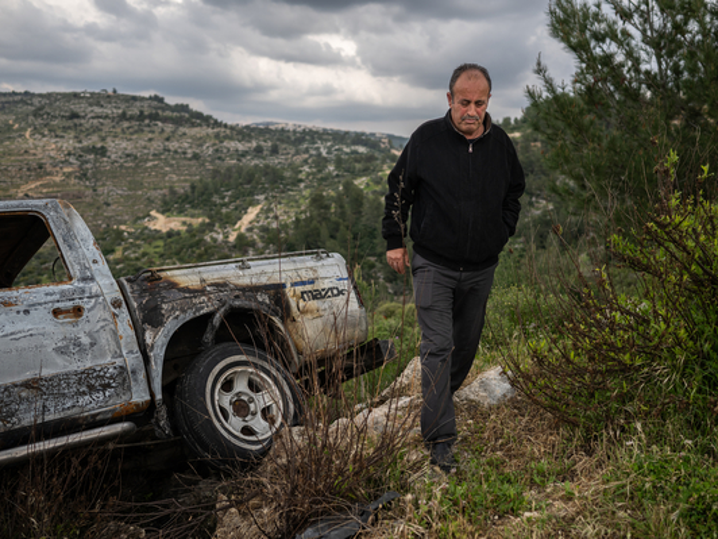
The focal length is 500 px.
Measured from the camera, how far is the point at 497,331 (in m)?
5.84

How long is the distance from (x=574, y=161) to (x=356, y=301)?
12.6ft

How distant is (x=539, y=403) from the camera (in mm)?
2994

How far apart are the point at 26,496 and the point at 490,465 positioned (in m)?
2.46

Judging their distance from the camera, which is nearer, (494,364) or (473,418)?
(473,418)

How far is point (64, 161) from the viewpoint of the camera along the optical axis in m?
63.3

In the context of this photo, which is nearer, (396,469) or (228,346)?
(396,469)

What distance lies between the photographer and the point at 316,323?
13.0 feet

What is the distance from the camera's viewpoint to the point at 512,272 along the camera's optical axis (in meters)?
8.19

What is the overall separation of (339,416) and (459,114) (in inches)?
73.6

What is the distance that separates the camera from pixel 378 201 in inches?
1941

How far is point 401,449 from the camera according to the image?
2.69 m

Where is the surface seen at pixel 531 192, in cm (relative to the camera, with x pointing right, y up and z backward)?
(1331, 595, -3792)

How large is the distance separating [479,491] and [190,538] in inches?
62.8

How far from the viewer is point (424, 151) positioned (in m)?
3.03

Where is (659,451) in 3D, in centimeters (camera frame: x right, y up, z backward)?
(149, -91, -242)

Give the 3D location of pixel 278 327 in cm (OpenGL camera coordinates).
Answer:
(-61, -45, -383)

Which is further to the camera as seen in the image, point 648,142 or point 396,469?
point 648,142

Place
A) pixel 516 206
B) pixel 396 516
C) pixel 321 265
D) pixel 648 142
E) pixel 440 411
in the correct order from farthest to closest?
pixel 648 142 → pixel 321 265 → pixel 516 206 → pixel 440 411 → pixel 396 516

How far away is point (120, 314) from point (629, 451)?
10.0 feet

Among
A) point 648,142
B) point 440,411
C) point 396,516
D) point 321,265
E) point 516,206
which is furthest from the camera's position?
point 648,142

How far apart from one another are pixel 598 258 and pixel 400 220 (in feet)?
4.24

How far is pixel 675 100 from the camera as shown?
5784mm
